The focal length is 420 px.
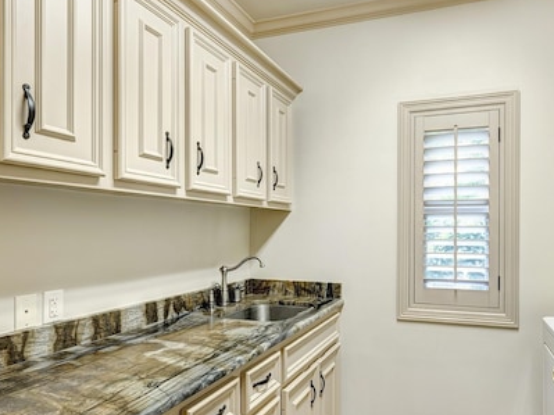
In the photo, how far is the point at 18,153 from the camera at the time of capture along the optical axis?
1.15m

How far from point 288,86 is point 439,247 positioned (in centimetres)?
137

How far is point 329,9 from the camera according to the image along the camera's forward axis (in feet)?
8.96

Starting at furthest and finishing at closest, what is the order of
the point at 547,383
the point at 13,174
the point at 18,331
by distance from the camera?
the point at 547,383
the point at 18,331
the point at 13,174

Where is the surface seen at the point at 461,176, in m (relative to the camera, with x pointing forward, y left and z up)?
(2.35, -1.09, 0.18)

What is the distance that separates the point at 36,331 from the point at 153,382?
1.74ft

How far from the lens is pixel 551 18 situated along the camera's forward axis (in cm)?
220

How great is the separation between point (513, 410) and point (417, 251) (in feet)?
3.42

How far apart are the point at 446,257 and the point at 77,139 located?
1965 mm

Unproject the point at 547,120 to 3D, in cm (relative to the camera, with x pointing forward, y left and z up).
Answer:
(217, -150, 48)

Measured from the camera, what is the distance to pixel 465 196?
7.64 ft

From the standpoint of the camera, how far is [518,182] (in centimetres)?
221

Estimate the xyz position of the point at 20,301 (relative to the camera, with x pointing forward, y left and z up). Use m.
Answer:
(1.48, 0.84, -0.32)

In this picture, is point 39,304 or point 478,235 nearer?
point 39,304

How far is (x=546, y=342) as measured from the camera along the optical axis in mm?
1953

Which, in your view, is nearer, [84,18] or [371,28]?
[84,18]

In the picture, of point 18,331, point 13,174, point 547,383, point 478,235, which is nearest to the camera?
point 13,174

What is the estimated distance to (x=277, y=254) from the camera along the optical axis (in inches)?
111

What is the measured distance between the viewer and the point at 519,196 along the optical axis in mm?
2202

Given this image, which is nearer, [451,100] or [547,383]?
[547,383]

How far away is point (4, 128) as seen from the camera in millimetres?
1118

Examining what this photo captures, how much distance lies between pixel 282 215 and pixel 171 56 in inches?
53.7

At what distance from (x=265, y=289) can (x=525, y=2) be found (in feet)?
7.66
